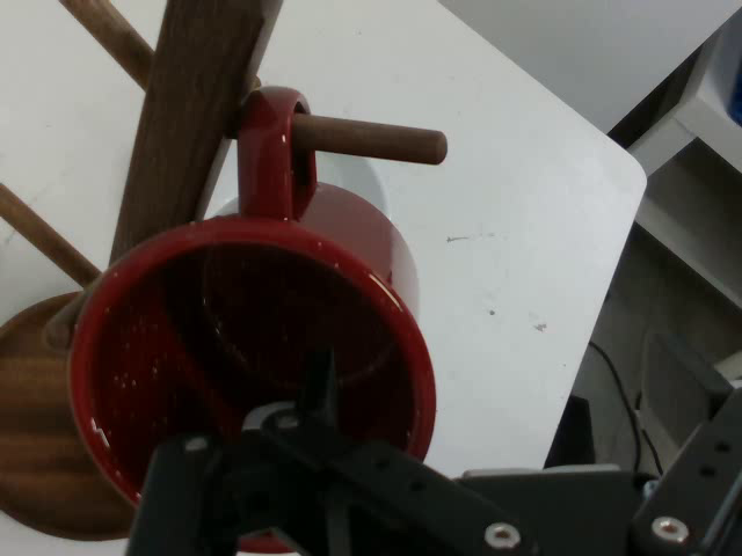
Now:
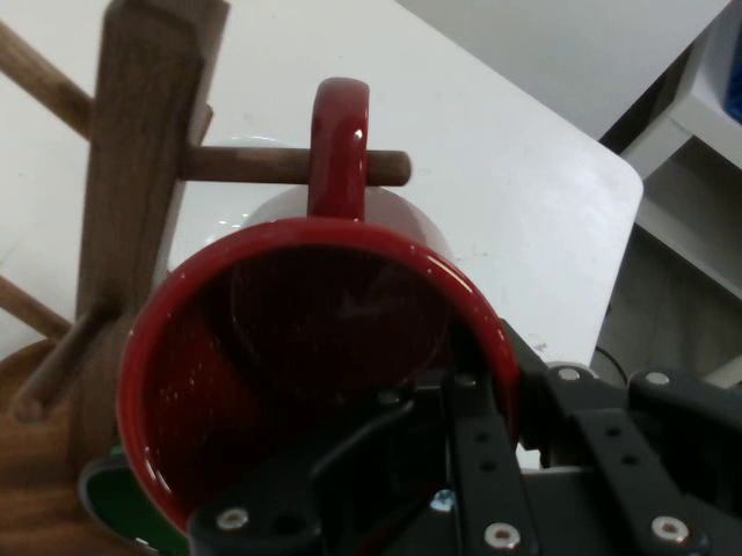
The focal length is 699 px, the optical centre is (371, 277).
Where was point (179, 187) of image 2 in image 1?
[224, 144]
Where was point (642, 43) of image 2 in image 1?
[654, 41]
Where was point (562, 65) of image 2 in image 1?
[574, 58]
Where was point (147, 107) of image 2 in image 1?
[205, 60]
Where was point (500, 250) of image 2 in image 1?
[504, 235]
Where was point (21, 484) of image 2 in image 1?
[36, 427]
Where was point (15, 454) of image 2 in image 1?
[32, 398]
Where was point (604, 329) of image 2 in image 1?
[599, 321]
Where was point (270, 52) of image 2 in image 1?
[290, 26]
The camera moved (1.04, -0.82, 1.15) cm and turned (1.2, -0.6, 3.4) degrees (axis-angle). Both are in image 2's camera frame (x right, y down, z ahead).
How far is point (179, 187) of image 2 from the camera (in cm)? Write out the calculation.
Match in image 1: (224, 144)
Lens distortion: small
Corrected for the turn = (224, 144) rotated by (-1.2, 0.6, -3.4) degrees = (225, 168)
Parallax in x = 225 − 179 = 46 px
Pixels from centre = 225 − 371 = -146 px
Depth = (focal length × move right − pixels from centre × move ahead) ÷ parallax = (699 × 1.04 − (-146) × 1.15) ÷ 46 = (726.96 − (-167.9)) ÷ 46 = 894.86 ÷ 46 = 19.5 cm
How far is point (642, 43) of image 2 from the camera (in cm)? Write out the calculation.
Match in image 1: (654, 41)
Lens distortion: small
Corrected for the turn = (654, 41) rotated by (-1.2, 0.6, -3.4) degrees = (646, 40)
Parallax in x = 646 − 642 = 4 px, too small to triangulate
Depth ≈ 111.4 cm
